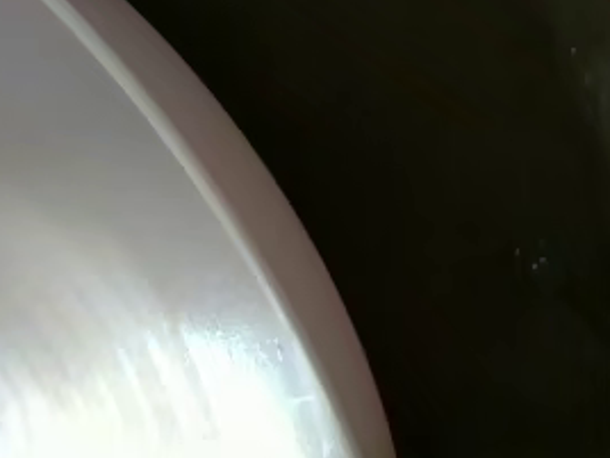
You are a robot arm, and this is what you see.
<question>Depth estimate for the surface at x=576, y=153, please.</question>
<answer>7.2 cm.</answer>
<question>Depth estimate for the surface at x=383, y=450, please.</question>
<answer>8.9 cm.</answer>
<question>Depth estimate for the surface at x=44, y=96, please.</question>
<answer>10.9 cm.</answer>
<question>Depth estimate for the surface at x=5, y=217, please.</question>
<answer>12.3 cm.</answer>
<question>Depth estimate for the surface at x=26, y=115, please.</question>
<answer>11.2 cm.</answer>
